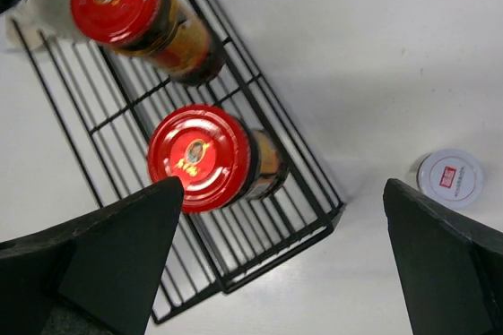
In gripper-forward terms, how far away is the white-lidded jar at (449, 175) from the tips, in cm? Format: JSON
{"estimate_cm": 12.1}
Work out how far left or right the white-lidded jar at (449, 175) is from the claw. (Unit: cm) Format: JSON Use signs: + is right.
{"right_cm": 16.1}
